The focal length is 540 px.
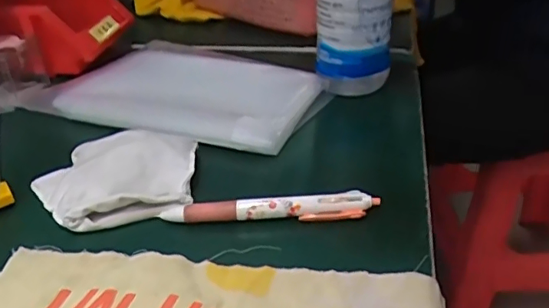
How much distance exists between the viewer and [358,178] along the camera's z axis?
0.417 m

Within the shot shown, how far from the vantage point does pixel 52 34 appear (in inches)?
21.21

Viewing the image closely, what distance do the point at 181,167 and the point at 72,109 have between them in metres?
0.157

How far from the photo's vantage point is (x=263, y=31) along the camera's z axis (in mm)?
704

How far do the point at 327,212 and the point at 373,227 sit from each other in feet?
0.105

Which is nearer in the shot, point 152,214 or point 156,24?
point 152,214

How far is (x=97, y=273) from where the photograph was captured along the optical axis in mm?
320

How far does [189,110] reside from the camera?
0.430 metres

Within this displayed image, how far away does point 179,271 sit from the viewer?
31.6 cm

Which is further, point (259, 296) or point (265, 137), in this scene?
point (265, 137)

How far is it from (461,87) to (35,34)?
2.020ft

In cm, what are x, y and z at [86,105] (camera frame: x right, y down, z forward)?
(-17.0, -4.4, 48.4)

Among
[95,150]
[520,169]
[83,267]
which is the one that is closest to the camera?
[83,267]

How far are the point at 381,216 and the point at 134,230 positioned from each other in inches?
6.43

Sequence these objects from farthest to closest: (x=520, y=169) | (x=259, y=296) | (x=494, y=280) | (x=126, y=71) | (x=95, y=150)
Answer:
(x=494, y=280) → (x=520, y=169) → (x=126, y=71) → (x=95, y=150) → (x=259, y=296)

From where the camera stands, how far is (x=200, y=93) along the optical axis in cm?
45.1

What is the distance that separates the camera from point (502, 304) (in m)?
1.159

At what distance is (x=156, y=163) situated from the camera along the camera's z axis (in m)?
0.391

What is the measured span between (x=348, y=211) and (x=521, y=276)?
909 millimetres

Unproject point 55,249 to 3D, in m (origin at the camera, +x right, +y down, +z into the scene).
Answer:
(-0.140, 0.061, 0.342)

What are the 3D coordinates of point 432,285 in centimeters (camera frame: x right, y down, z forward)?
(8.9, 7.4, 30.2)

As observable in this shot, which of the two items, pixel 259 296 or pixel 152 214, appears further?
pixel 152 214

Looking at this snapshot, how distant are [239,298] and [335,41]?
26.6 centimetres
